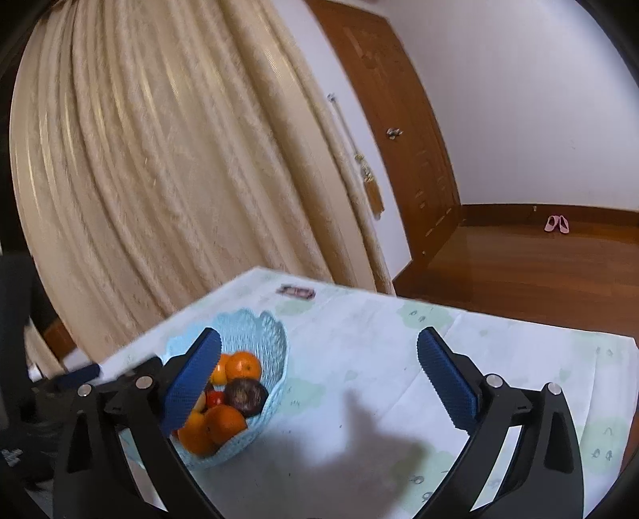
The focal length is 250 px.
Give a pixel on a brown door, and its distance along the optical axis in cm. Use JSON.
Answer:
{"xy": [399, 140], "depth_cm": 137.6}

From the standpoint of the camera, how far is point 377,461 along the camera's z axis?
0.118 metres

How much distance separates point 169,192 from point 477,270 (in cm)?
166.2

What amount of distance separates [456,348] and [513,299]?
1.260 m

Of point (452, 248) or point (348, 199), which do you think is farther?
point (452, 248)

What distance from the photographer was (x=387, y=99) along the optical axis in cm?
129.9

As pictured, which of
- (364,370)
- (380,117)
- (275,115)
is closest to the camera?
(364,370)

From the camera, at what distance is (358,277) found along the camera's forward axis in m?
0.988

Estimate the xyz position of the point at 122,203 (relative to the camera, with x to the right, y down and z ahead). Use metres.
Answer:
(-0.600, -0.181, 0.568)

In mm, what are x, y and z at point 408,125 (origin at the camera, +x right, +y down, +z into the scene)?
(639, -953, 1439)

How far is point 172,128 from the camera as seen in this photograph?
2.044ft

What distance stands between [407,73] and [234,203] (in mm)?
1810

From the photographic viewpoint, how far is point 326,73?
1.010 metres

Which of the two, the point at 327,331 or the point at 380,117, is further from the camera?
the point at 380,117

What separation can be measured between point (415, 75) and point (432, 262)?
1.606 meters

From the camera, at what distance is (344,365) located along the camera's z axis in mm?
216

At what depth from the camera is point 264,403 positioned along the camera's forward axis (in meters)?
0.187

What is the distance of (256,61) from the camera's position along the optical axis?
680mm
